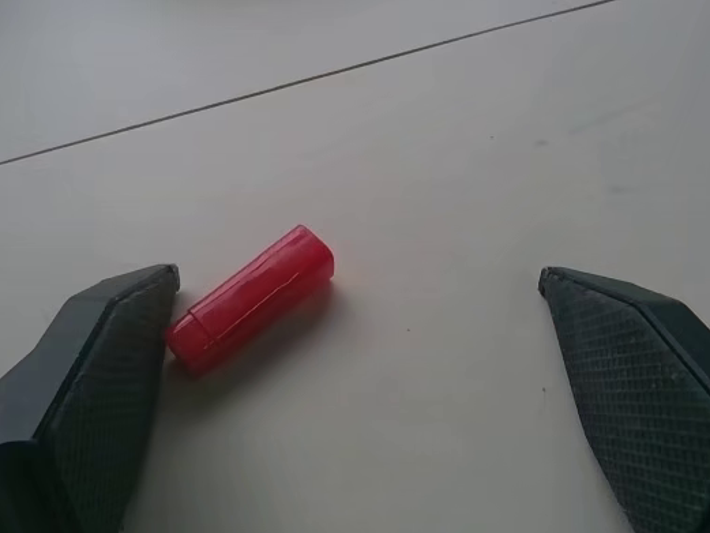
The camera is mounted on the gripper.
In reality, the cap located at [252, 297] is 0.011 m wide.
